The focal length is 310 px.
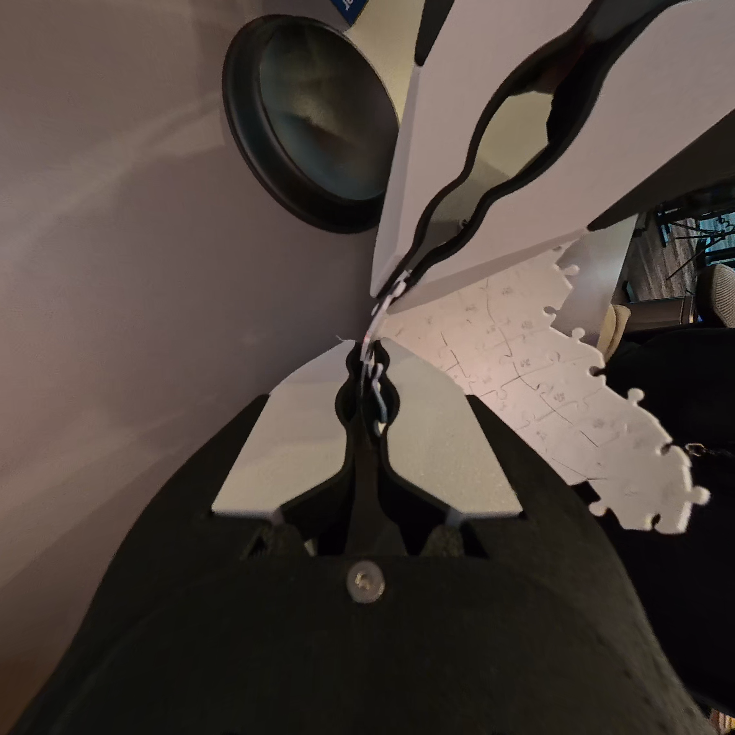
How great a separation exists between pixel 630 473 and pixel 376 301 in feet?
0.459

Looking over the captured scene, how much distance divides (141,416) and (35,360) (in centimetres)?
3.3

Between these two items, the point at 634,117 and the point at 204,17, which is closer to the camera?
the point at 634,117

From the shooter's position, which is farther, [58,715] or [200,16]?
[200,16]

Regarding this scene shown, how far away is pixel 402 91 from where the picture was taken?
174 mm

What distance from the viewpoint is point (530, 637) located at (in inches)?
1.70

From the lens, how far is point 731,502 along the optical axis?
0.234m

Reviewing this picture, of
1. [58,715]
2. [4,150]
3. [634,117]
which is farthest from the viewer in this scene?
[4,150]

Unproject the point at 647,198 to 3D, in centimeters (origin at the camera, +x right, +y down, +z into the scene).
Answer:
(6.8, -4.1, 7.5)

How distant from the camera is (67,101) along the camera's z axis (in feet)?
0.319

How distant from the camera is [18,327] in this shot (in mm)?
93

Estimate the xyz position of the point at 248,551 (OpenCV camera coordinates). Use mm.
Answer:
(-22, 34, 57)

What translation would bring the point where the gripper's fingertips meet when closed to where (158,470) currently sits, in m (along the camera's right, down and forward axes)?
(-0.077, 0.048, -0.030)

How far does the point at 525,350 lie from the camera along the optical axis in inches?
6.59

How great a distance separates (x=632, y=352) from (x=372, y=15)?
1.420 ft

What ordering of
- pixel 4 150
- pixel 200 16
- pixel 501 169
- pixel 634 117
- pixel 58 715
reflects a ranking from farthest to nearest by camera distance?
pixel 501 169 → pixel 200 16 → pixel 4 150 → pixel 634 117 → pixel 58 715

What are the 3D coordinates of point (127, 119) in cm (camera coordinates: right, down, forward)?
(-8.2, -8.5, 10.6)

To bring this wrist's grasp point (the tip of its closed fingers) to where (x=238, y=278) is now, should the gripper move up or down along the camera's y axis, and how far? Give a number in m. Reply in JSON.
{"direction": "up", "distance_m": 0.026}

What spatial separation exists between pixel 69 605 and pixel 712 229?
201.18 inches

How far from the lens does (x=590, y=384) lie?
0.510 ft

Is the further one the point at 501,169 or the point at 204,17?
the point at 501,169

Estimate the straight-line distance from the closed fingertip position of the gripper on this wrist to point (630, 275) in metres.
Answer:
3.103

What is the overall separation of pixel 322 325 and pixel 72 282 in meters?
0.089

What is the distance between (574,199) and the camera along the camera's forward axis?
7.9 cm

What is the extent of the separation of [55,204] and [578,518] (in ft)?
0.542

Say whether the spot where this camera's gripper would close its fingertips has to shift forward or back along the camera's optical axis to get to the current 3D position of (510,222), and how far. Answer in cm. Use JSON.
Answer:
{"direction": "back", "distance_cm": 5.8}

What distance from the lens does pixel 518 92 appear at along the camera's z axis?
0.088 meters
